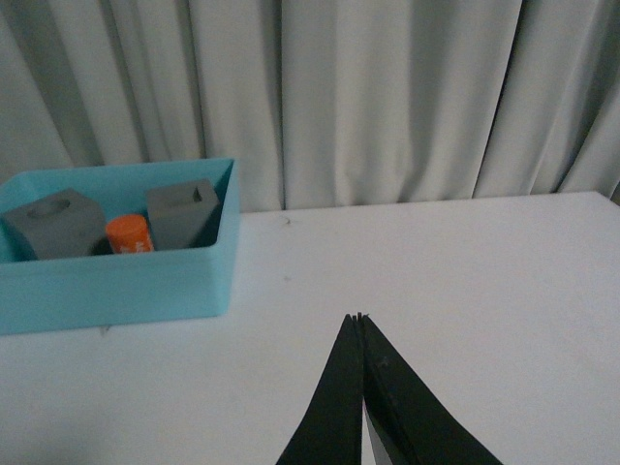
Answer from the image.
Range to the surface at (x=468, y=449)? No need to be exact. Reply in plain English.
The picture puts the surface at (x=468, y=449) at a depth of 0.06 m.

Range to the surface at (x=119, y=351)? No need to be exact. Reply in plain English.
The picture puts the surface at (x=119, y=351) at a depth of 0.41 m.

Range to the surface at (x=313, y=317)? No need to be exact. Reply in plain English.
The picture puts the surface at (x=313, y=317) at a depth of 0.45 m.

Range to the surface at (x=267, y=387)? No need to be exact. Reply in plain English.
The picture puts the surface at (x=267, y=387) at a depth of 0.37 m.

